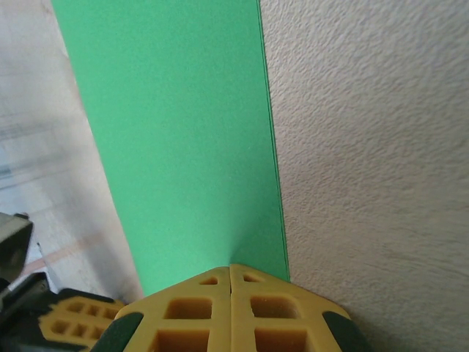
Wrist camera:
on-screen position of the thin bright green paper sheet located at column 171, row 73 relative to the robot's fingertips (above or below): above
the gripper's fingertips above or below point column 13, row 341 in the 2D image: above
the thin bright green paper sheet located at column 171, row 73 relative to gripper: left by 2 centimetres, up by 6 centimetres, forward by 2 centimetres
